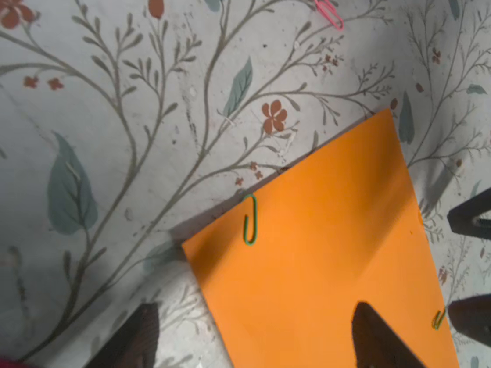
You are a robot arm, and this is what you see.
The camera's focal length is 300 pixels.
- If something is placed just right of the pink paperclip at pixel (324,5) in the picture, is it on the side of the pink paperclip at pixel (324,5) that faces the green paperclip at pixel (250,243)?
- No
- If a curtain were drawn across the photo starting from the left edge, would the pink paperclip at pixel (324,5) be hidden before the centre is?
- No
